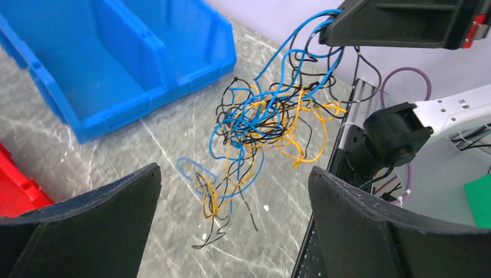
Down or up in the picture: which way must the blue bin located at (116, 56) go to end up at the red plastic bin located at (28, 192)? down
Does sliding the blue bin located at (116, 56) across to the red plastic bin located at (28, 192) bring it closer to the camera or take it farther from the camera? closer
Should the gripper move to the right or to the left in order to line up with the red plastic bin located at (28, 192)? left
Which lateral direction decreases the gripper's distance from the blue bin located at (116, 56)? left
